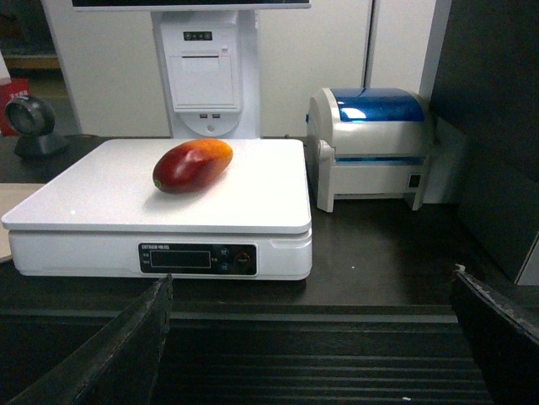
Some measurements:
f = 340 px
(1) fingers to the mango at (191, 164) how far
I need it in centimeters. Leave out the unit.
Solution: 32.7
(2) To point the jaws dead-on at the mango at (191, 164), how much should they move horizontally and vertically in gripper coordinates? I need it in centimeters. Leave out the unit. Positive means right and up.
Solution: [-11.2, -8.4]
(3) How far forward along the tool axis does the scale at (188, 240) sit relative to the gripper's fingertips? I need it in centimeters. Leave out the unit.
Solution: 22.7
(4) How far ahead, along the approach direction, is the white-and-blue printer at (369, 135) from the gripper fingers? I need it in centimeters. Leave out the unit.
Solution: 40.9
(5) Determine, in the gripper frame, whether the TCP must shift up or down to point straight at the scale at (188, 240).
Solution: down
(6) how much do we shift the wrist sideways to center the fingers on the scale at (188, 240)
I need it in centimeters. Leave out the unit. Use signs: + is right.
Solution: -10.8
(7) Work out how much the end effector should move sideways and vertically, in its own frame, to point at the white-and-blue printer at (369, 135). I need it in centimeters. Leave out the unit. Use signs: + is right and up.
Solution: [12.2, -8.4]
